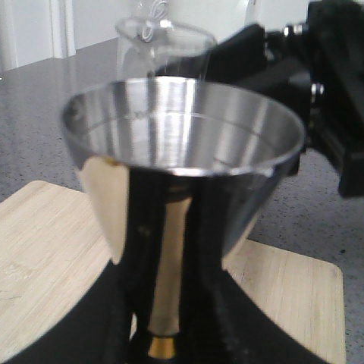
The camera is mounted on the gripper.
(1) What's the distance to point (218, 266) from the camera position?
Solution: ~7.6 cm
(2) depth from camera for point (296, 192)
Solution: ~41.6 cm
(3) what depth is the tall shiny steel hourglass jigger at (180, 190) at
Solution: ~6.1 cm
